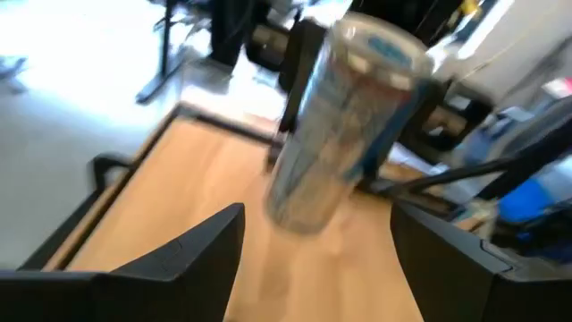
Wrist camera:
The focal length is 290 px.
**Question:** In a straight line, how far is the can at column 348, row 116 from the fingertips? (Unit: meters) Digits only.
**Answer:** 0.047

